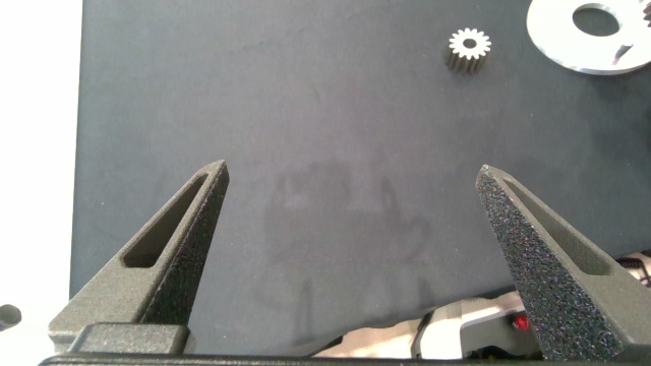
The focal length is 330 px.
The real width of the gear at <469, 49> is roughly 4.0 centimeters.
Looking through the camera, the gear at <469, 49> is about 34.6 centimeters away.
